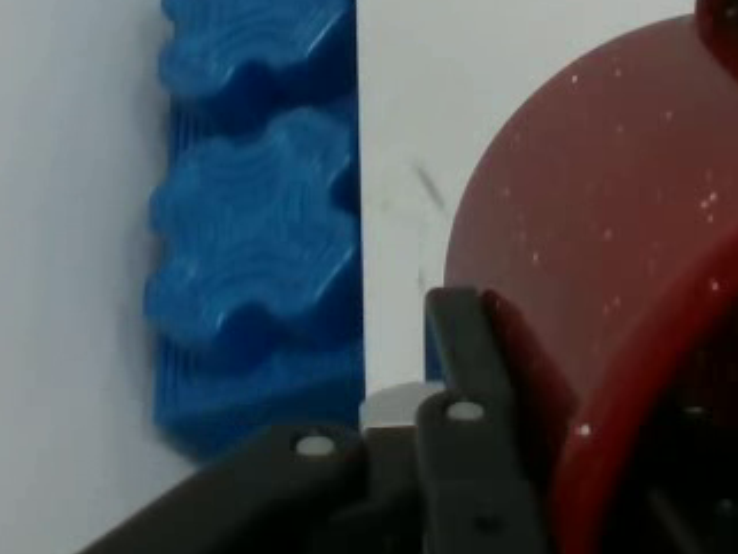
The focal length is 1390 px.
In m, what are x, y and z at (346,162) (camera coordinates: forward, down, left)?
(0.654, -0.054, 0.011)

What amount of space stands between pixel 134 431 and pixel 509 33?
263 millimetres

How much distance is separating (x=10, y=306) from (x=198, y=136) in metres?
0.169

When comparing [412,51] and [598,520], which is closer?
[598,520]

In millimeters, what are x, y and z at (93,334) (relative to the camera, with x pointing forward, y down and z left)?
(671, 28, 134)

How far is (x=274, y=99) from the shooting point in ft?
2.372

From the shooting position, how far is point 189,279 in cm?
65.7

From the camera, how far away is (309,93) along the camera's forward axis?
2.343ft

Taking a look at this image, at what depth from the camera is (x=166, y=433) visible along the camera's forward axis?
2.278 feet

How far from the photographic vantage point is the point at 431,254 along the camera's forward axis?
57.0cm

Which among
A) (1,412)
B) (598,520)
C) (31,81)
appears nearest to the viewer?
(598,520)

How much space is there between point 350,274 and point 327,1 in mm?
166

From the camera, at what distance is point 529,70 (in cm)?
59.6

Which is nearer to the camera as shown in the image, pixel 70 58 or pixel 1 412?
pixel 1 412

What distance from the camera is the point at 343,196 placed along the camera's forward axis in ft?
2.140

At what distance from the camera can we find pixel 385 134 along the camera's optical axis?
0.613 metres

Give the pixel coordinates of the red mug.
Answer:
(686, 231)

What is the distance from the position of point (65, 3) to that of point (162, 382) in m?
0.209
